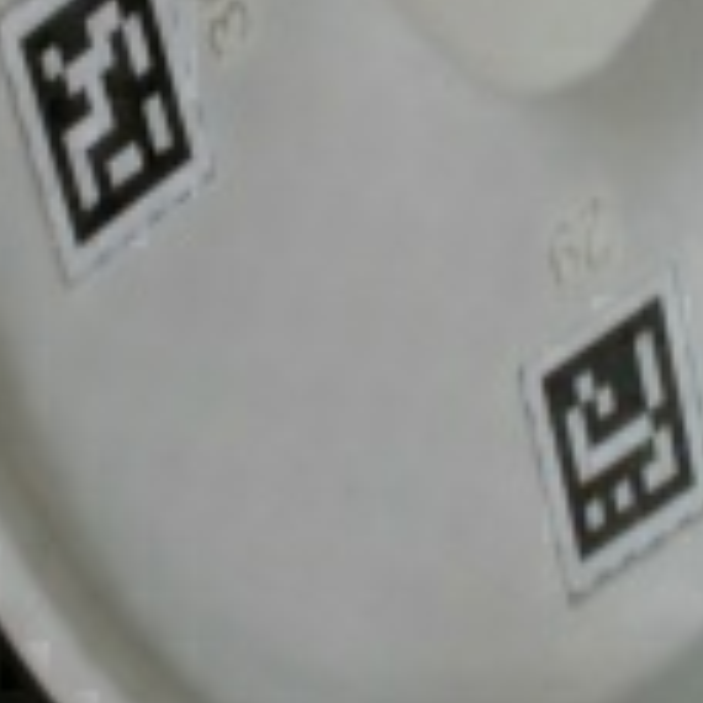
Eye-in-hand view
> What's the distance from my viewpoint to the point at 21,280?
~14.7 cm
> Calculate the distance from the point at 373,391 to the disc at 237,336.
~2.2 cm
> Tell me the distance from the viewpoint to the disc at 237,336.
~15.3 cm
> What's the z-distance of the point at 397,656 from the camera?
~16.2 cm
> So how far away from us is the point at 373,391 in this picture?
~15.6 cm
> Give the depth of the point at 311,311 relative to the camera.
~15.3 cm
